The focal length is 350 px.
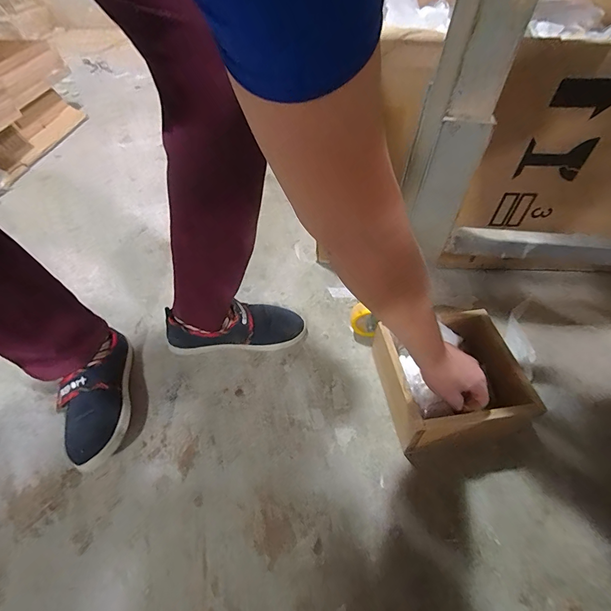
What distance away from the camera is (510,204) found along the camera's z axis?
2.124 feet

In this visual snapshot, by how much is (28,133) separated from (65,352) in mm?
1072

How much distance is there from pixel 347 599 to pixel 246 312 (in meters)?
0.416

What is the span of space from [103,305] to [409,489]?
66.1 cm

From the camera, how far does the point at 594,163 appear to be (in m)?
0.572

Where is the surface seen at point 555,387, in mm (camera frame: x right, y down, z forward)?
(414, 135, 588)

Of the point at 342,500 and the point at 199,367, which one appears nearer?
the point at 342,500

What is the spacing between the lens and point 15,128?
1136 mm

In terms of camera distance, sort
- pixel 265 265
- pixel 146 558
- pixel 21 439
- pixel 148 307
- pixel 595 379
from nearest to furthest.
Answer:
1. pixel 146 558
2. pixel 21 439
3. pixel 595 379
4. pixel 148 307
5. pixel 265 265

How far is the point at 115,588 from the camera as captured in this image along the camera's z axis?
16.70 inches

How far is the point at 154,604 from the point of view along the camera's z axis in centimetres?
41.1

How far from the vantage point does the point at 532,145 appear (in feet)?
1.846

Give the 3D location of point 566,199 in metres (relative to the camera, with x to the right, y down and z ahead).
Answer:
(0.463, -0.188, 0.629)

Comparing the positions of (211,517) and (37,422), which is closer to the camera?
(211,517)

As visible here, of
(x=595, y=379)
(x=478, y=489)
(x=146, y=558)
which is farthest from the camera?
(x=595, y=379)

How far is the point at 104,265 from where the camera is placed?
32.01 inches

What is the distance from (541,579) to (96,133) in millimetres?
1645

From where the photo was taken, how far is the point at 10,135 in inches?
44.36

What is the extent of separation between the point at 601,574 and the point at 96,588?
1.993ft

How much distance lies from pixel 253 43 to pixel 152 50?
0.951 feet

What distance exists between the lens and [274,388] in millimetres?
599

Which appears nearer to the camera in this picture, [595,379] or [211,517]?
[211,517]

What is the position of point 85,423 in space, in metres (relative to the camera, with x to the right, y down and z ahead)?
(-0.320, 0.171, 0.516)
